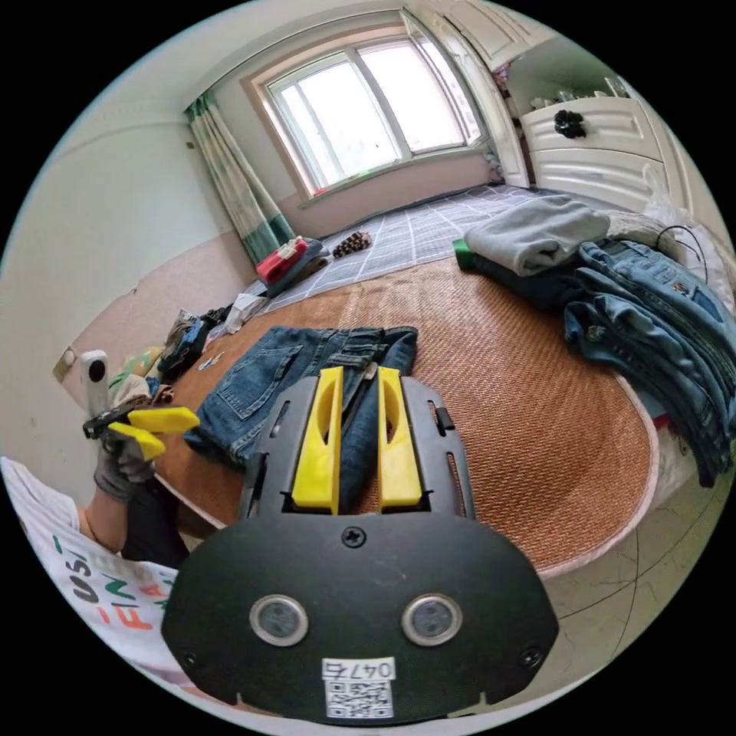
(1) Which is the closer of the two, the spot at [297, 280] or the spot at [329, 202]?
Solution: the spot at [297, 280]
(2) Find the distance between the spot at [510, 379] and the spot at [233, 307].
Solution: approx. 1.323 m
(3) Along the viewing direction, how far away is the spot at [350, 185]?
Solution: approx. 1.692 m
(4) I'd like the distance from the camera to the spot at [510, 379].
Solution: approx. 0.266 m
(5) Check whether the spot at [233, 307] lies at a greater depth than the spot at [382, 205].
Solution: no
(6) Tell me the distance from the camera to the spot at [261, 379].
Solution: approx. 0.409 m
